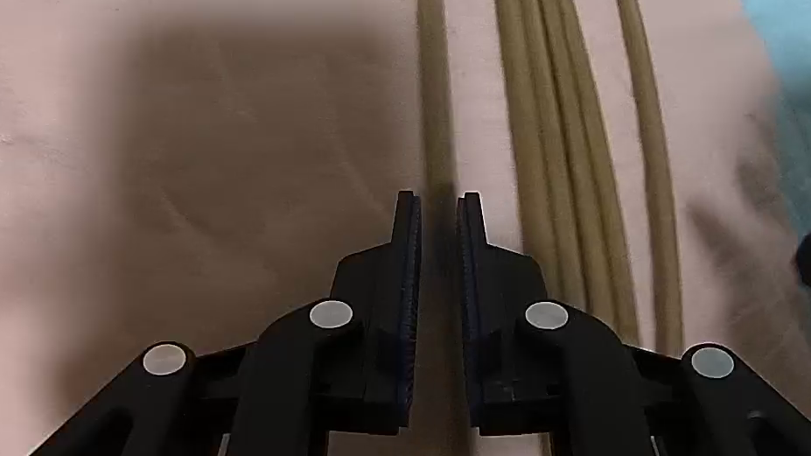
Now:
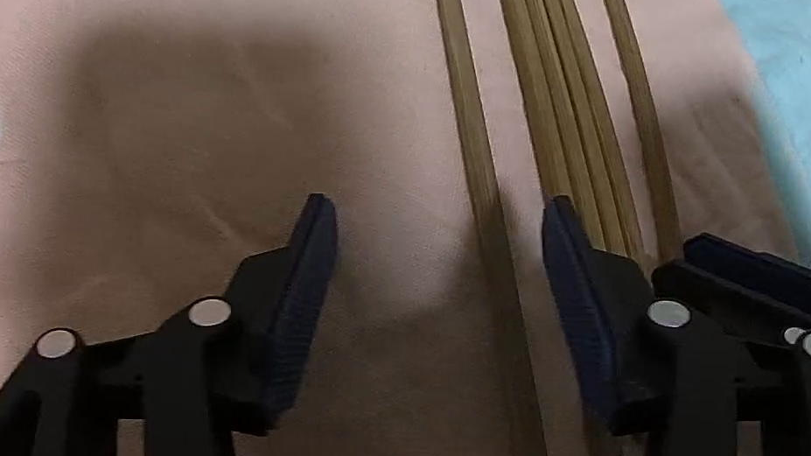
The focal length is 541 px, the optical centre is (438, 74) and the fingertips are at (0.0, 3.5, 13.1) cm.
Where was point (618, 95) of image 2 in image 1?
[620, 107]
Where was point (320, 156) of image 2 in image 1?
[281, 152]
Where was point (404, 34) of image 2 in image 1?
[383, 34]
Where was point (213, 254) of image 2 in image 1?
[162, 242]
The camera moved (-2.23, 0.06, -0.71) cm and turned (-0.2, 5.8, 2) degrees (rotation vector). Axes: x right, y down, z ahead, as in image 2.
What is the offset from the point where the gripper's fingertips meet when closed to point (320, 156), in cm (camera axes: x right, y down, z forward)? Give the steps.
In image 1: (281, 152)
Lens distortion: small
With the camera's turn undone = (281, 152) rotated by (0.2, -5.8, -2) degrees = (223, 159)
Parallax in x = 223 − 320 = -97 px
Pixels from centre = 223 − 438 = -215 px
Depth = (focal length × move right − pixels from centre × move ahead) ÷ parallax = (541 × (-2.23) − (-215) × (-0.71)) ÷ (-97) = (-1206.43 − 152.65) ÷ (-97) = -1359.08 ÷ (-97) = 14.0 cm
Right of the camera = (x − centre x) × depth ÷ focal length = (320 − 438) × 14.0 ÷ 541 = -3.1 cm
Down from the camera = (y − centre y) × depth ÷ focal length = (156 − 74) × 14.0 ÷ 541 = 2.1 cm
From the fingertips = (right, down, depth) − fingertips = (-3.1, 2.1, 14.0) − (0.0, 3.5, 13.1) = (-3.1, -1.4, 0.9) cm
Would the fingertips close on that exact spot? maybe
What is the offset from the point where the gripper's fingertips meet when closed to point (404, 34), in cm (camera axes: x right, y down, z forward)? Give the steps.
In image 1: (383, 34)
Lens distortion: small
With the camera's turn undone = (383, 34) rotated by (0.2, -5.8, -2) degrees = (325, 34)
Parallax in x = 325 − 404 = -79 px
Pixels from centre = 325 − 438 = -113 px
Depth = (focal length × move right − pixels from centre × move ahead) ÷ parallax = (541 × (-2.23) − (-113) × (-0.71)) ÷ (-79) = (-1206.43 − 80.23) ÷ (-79) = -1286.66 ÷ (-79) = 16.3 cm
Right of the camera = (x − centre x) × depth ÷ focal length = (404 − 438) × 16.3 ÷ 541 = -1.0 cm
Down from the camera = (y − centre y) × depth ÷ focal length = (34 − 74) × 16.3 ÷ 541 = -1.2 cm
From the fingertips = (right, down, depth) − fingertips = (-1.0, -1.2, 16.3) − (0.0, 3.5, 13.1) = (-1.0, -4.7, 3.2) cm
Would the fingertips close on that exact spot? no
